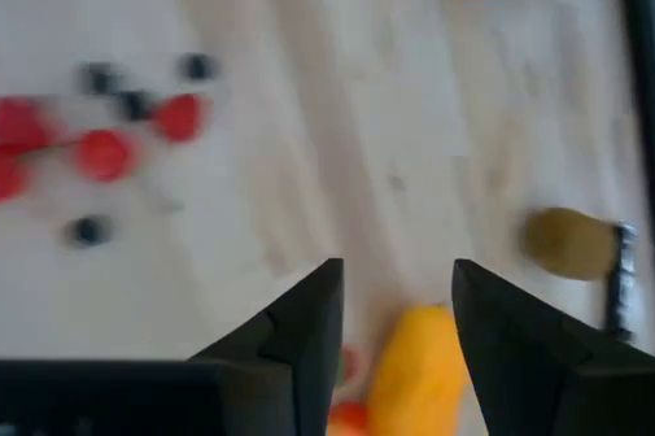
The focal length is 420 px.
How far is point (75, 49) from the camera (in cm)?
19.9
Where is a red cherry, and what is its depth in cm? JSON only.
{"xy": [107, 157], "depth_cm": 19.1}
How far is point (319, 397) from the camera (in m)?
0.075
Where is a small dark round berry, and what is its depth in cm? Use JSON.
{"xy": [196, 65], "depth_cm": 22.4}
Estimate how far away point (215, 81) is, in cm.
23.0
